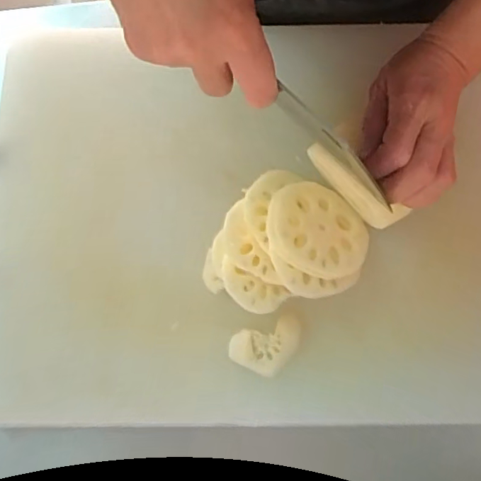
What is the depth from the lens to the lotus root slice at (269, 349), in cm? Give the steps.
Edges: (228, 345), (299, 345)
Real size parallel to the image plane ≈ 5.6 cm
Apparent size = 299 - 228 = 71 px
Focal length ≈ 510 px
Distance from the camera = focal length × real size / apparent size = 510 × 5.6 / 71 = 40.2 cm
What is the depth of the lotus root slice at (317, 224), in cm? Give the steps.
Edges: (266, 232), (368, 232)
Real size parallel to the image plane ≈ 7.6 cm
Apparent size = 368 - 266 = 102 px
Distance from the camera = focal length × real size / apparent size = 510 × 7.6 / 102 = 38.0 cm
